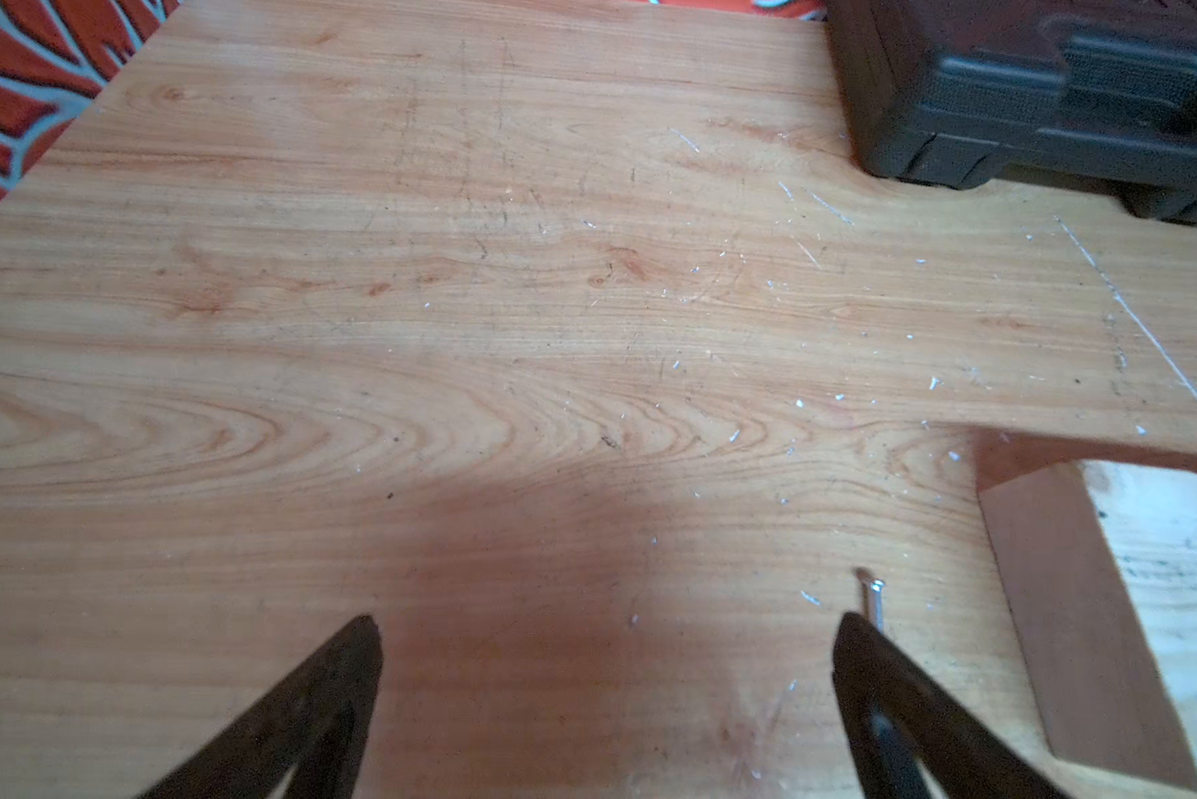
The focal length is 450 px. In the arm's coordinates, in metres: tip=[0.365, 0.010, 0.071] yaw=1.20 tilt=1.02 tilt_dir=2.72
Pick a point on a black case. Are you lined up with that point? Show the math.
Black case: pixel (1096, 82)
Going straight down, the gripper lands at: (594, 651)
Error right in the picture: about 0.252 m
Error up in the picture: about 0.236 m
Picture right, in the arm's axes = (cos(yaw), sin(yaw)) = (cos(1.20), sin(1.20)) = (0.362, 0.932)
Picture up, in the arm's axes = (-sin(yaw), cos(yaw)) = (-0.932, 0.362)
Move = error right * picture right + error up * picture up = 0.252 * (0.362, 0.932) + 0.236 * (-0.932, 0.362) = (-0.129, 0.320) m
Goal = tip + move = (0.365, 0.010) + (-0.129, 0.320) = (0.236, 0.330) m
Distance to move = sqrt((-0.129)^2 + 0.320^2) = 0.345 m
Lined up (within 0.02 m)? 0.345 >= 0.02, so no
